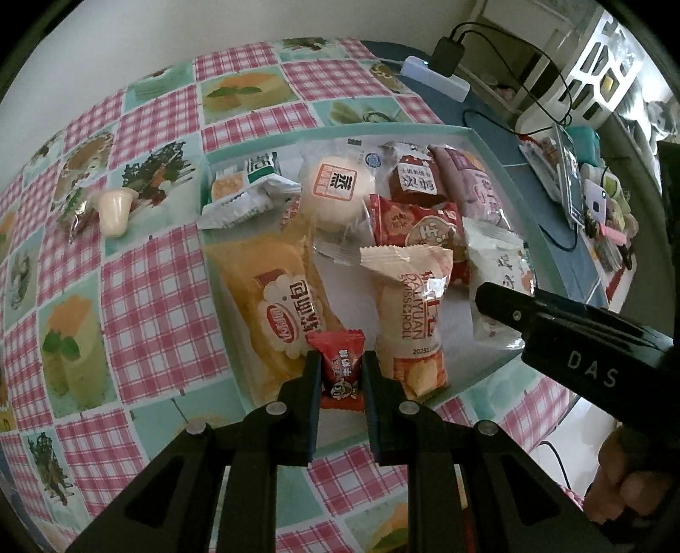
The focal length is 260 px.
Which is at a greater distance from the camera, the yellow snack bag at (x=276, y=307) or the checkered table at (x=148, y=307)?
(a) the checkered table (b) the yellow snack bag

(a) the checkered table

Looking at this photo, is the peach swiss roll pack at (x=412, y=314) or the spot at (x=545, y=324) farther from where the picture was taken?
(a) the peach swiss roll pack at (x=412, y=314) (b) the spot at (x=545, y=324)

(a) the peach swiss roll pack at (x=412, y=314)

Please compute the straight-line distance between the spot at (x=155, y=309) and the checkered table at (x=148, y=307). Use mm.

8mm.

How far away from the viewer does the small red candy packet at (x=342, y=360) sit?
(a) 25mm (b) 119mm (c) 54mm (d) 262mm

(b) 119mm

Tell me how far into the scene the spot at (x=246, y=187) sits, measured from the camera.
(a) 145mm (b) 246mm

(a) 145mm

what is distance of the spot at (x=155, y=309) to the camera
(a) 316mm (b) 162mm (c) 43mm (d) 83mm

(b) 162mm

